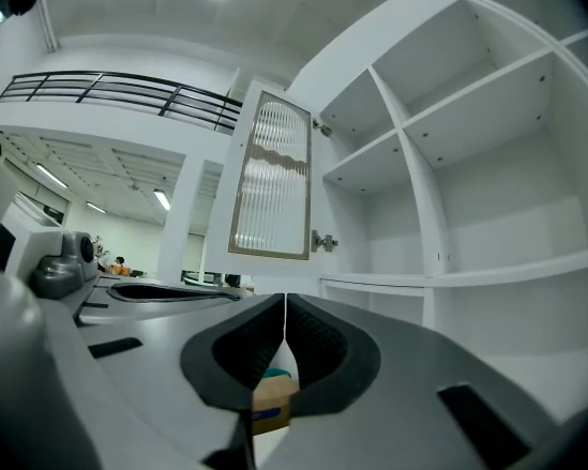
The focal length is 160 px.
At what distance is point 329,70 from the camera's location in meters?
0.961

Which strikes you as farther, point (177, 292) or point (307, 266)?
point (307, 266)

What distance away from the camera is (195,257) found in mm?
5190

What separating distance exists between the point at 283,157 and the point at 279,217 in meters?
0.182

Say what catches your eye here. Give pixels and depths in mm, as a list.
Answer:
- door (275, 180): 414 mm

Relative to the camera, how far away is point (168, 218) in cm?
130.1

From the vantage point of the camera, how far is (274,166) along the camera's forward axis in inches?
16.47

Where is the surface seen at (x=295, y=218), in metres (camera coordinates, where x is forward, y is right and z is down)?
(0.429, 0.003, -0.043)

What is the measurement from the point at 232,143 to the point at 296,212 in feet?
0.812

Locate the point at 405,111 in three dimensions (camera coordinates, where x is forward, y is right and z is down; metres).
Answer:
(0.364, 0.351, -0.371)

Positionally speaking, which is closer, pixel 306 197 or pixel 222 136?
pixel 306 197

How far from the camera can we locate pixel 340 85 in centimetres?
82.3

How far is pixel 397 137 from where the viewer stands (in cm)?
29.7

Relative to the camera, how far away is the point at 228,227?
0.341m

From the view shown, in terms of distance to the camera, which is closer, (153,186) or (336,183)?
(336,183)

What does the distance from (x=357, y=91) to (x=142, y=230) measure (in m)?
5.735

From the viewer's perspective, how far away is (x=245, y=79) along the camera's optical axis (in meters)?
2.361

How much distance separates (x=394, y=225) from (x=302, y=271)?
34.9cm
